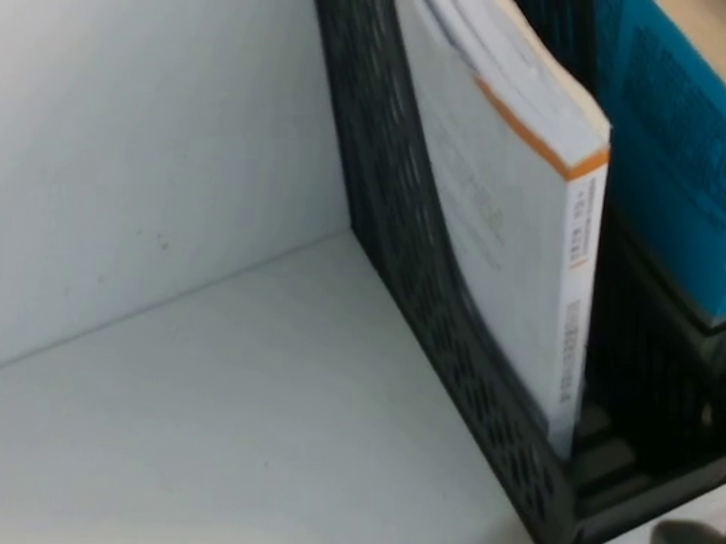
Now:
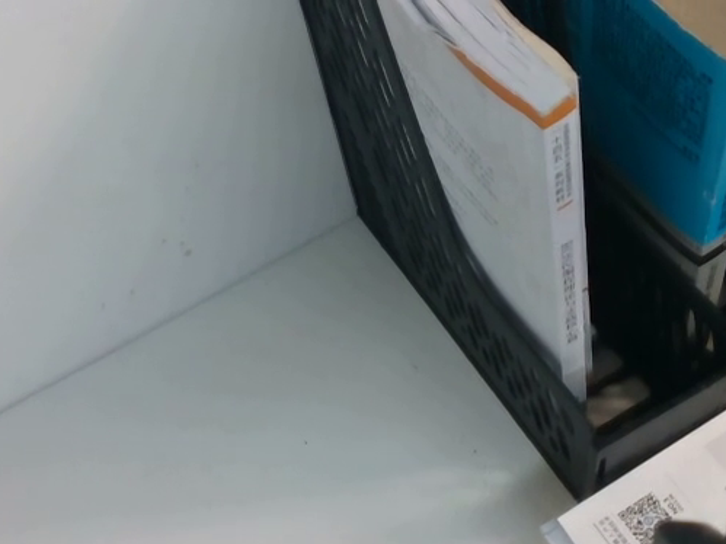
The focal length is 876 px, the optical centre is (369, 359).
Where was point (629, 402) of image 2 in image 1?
[613, 463]
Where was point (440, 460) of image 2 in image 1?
[406, 501]
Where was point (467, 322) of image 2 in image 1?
[453, 359]
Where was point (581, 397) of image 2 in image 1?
[565, 457]
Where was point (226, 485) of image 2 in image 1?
[176, 500]
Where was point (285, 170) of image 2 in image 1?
[280, 174]
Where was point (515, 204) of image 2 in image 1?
[523, 253]
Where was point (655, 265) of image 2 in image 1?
[659, 328]
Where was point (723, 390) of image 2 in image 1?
[716, 470]
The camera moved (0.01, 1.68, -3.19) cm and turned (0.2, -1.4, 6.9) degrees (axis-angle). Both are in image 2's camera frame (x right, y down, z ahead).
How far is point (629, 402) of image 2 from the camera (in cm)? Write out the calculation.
In image 1: (613, 463)
Lens distortion: small
Corrected for the turn = (613, 463) rotated by (-0.2, 1.4, -6.9) degrees = (647, 435)
Parallax in y = 435 − 402 = 33 px
Pixels from centre = 435 − 359 = 76 px
Depth = (focal length × move down − pixels from centre × move ahead) ÷ parallax = (876 × 1.68 − 76 × (-3.19)) ÷ 33 = (1471.68 − (-242.44)) ÷ 33 = 1714.12 ÷ 33 = 51.9 cm
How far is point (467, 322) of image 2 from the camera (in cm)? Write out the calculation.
In image 1: (453, 359)
Lens distortion: small
Corrected for the turn = (453, 359) rotated by (-0.2, 1.4, -6.9) degrees = (474, 351)
Parallax in y = 351 − 322 = 29 px
Pixels from centre = 351 − 359 = -8 px
Depth = (focal length × move down − pixels from centre × move ahead) ÷ parallax = (876 × 1.68 − (-8) × (-3.19)) ÷ 29 = (1471.68 − 25.52) ÷ 29 = 1446.16 ÷ 29 = 49.9 cm
